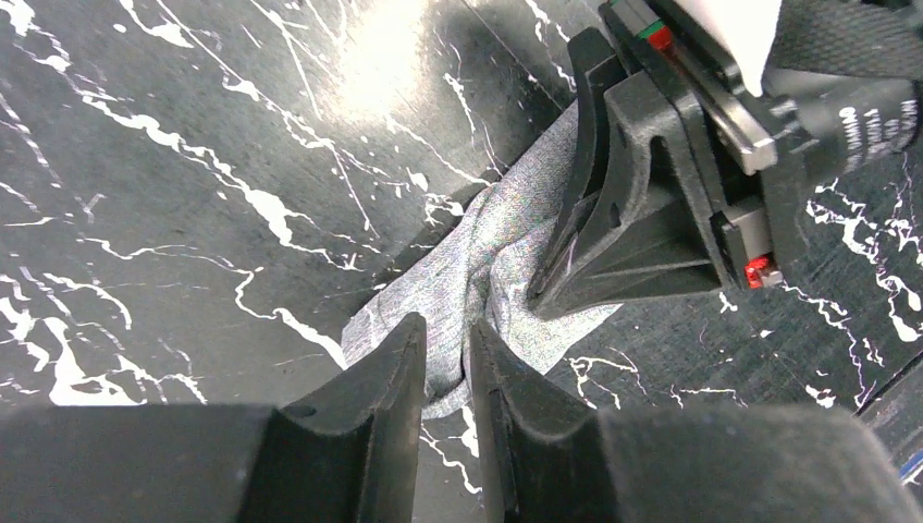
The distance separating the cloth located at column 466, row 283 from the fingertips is 5.8 centimeters.
